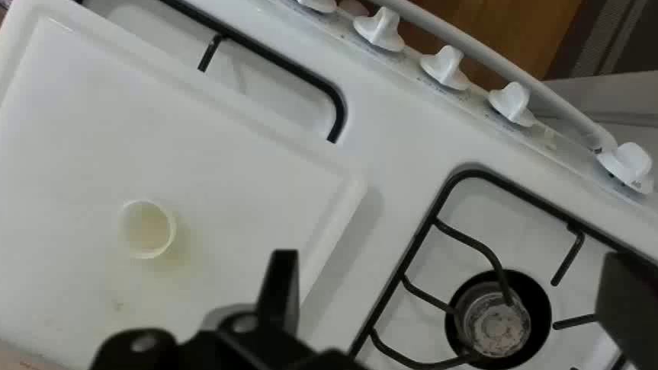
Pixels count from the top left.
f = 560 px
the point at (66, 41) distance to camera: 16 in.
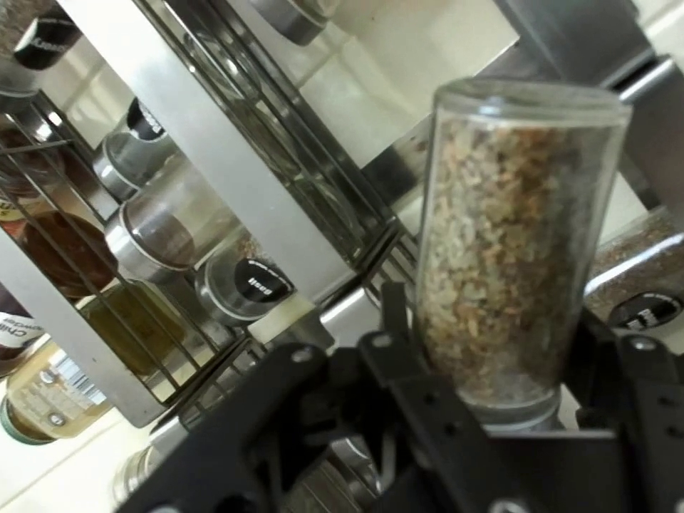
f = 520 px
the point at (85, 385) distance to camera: 11 in.
